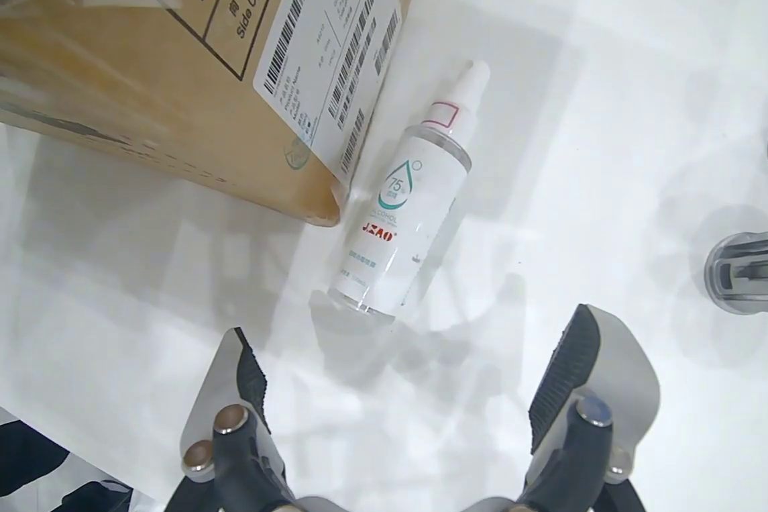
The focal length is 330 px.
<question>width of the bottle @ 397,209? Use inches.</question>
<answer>1.4</answer>
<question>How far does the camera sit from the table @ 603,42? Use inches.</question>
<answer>7.2</answer>
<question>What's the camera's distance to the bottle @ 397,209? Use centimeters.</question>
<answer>16.0</answer>
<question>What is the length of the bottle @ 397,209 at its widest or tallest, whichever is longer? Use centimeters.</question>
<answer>15.0</answer>
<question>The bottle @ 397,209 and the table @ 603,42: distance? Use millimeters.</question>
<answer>163</answer>
